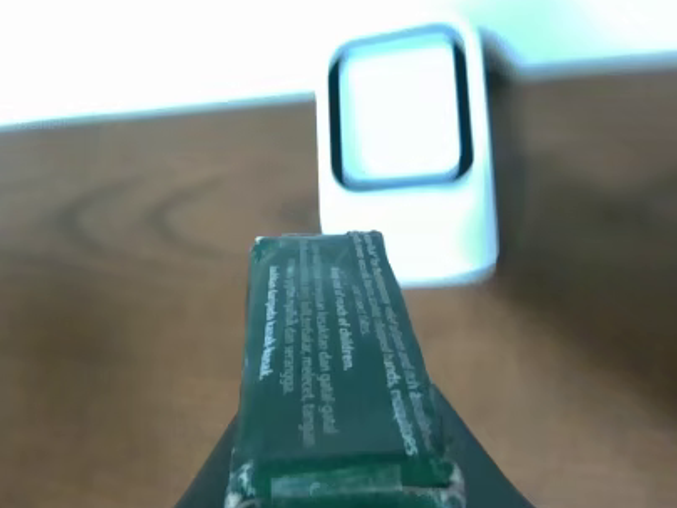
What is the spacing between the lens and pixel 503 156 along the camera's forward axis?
1.128ft

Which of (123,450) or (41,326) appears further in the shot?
(41,326)

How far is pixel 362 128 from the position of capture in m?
0.29

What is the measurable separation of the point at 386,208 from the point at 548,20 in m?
0.16

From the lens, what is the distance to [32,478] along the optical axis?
340mm

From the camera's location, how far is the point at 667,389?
0.26 meters

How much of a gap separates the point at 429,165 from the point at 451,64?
2.10 inches

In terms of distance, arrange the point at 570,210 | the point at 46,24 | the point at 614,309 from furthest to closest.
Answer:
the point at 46,24 → the point at 570,210 → the point at 614,309

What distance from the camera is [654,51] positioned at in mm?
331

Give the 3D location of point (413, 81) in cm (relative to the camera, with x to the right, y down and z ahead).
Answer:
(3.9, -9.0, 28.2)

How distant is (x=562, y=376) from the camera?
279mm

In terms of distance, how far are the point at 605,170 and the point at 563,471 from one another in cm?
17.2

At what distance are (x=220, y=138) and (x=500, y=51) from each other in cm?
21.4

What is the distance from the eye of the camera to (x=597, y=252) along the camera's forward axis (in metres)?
0.30

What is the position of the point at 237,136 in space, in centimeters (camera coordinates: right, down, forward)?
(-7.8, -9.1, 41.7)

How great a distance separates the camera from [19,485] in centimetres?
34.1

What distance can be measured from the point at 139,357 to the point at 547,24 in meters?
0.33

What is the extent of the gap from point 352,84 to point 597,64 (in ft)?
0.56

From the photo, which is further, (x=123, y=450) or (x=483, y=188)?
(x=123, y=450)

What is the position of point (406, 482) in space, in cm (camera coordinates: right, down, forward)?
(0.7, 2.5, 5.9)

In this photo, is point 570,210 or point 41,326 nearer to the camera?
point 570,210

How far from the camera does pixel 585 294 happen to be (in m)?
0.29

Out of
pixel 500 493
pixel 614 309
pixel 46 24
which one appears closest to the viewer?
pixel 500 493
